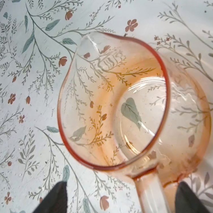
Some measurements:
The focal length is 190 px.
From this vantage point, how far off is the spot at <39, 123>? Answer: The camera sees the spot at <39, 123> at a depth of 26.6 centimeters.
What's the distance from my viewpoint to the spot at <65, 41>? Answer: The spot at <65, 41> is at a depth of 27.8 centimeters.
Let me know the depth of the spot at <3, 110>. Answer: The distance between the lens and the spot at <3, 110> is 31.5 centimeters.
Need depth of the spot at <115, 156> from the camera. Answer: The spot at <115, 156> lies at roughly 19.8 centimeters from the camera.
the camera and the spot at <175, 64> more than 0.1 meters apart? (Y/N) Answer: Y
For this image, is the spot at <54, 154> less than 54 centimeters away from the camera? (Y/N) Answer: Y
